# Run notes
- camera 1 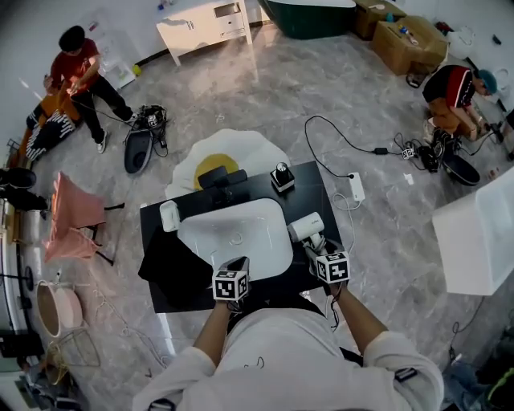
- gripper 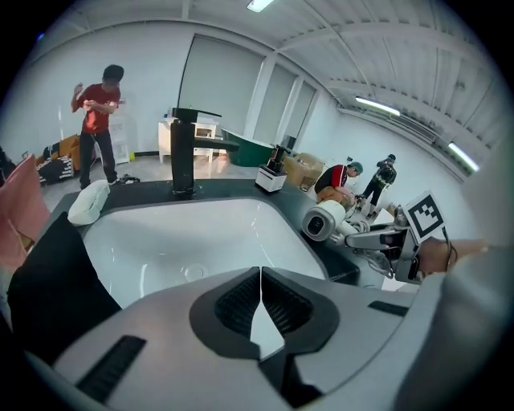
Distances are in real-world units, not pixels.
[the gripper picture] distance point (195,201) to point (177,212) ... 0.05 m
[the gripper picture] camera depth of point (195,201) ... 0.26 m
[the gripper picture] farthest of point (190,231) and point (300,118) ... point (300,118)
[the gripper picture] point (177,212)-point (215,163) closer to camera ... point (177,212)
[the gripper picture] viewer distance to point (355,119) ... 2.93 m
